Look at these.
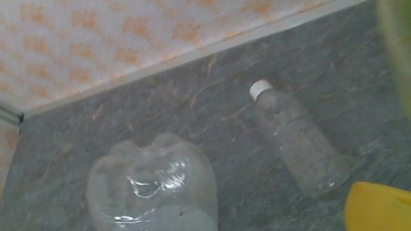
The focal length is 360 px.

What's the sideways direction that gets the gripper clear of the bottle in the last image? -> left
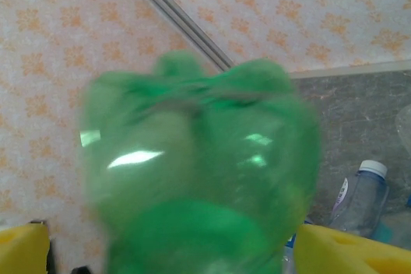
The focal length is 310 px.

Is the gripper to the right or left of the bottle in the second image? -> left
